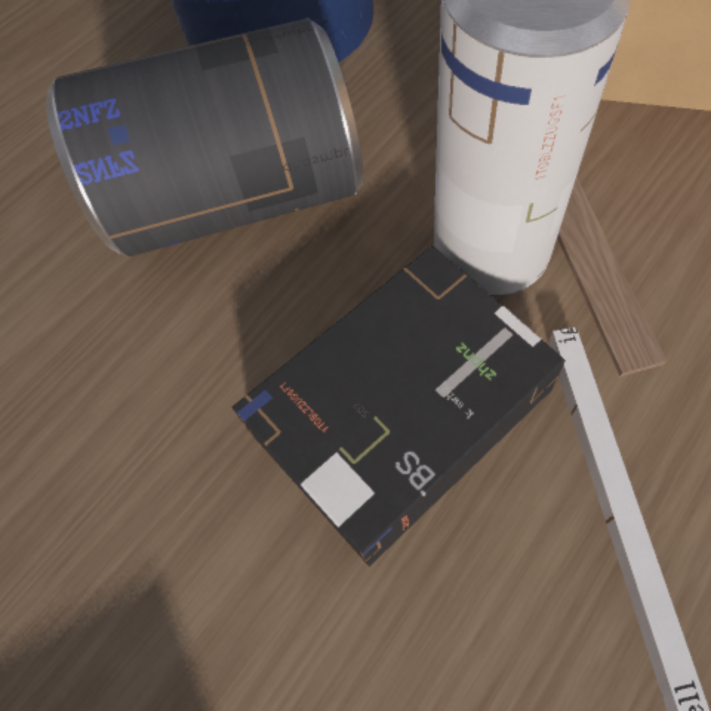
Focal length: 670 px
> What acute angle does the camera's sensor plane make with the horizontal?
26 degrees
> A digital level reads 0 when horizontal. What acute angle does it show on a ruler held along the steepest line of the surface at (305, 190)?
86 degrees
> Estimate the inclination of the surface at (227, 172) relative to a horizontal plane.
65 degrees
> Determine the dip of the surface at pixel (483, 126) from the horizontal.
90 degrees
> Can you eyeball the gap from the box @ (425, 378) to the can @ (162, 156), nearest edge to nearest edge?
4.5 centimeters
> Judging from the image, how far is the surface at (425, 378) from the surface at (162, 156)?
12.9 centimeters
